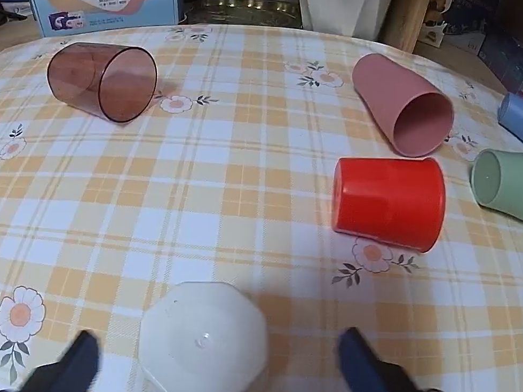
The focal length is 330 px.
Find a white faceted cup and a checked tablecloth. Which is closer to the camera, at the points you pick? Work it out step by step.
White faceted cup: at (203, 348), depth: about 11.4 cm
Checked tablecloth: at (112, 217), depth: about 22.3 cm
Compare the depths: 11.4 < 22.3
Closer to the camera: white faceted cup
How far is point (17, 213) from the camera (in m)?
0.226
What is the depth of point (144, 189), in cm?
23.6
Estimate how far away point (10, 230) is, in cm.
21.7
